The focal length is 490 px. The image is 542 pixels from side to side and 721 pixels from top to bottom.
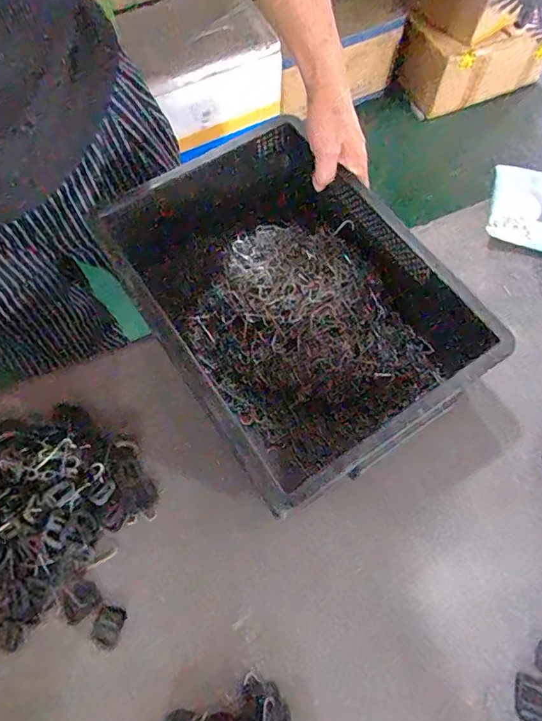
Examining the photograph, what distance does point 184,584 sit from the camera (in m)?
0.445

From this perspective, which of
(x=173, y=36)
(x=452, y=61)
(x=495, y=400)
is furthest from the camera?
(x=452, y=61)

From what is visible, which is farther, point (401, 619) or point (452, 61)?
point (452, 61)

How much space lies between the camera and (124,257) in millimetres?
515

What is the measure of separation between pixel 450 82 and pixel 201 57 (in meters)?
0.728

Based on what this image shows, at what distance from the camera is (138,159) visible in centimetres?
52.2

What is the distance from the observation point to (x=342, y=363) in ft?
1.499

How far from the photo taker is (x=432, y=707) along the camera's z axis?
0.411 meters

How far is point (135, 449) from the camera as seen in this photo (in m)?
0.486

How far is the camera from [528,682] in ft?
1.336

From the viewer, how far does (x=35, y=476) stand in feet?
1.498

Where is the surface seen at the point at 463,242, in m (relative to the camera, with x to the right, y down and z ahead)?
(0.240, -0.147, 0.607)

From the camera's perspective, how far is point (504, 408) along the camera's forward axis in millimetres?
498

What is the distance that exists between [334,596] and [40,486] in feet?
0.957

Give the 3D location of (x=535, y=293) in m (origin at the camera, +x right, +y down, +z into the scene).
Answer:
(0.305, -0.077, 0.562)

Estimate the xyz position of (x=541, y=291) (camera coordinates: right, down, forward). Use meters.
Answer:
(0.312, -0.079, 0.563)

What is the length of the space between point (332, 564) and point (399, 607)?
69mm

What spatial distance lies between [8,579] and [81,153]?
0.409 metres

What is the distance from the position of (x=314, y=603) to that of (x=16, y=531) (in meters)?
0.280

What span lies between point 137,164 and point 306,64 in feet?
0.655

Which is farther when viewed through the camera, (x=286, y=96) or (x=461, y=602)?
(x=286, y=96)

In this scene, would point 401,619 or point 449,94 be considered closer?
point 401,619

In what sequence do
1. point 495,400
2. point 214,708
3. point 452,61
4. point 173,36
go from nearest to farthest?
point 214,708 < point 495,400 < point 173,36 < point 452,61
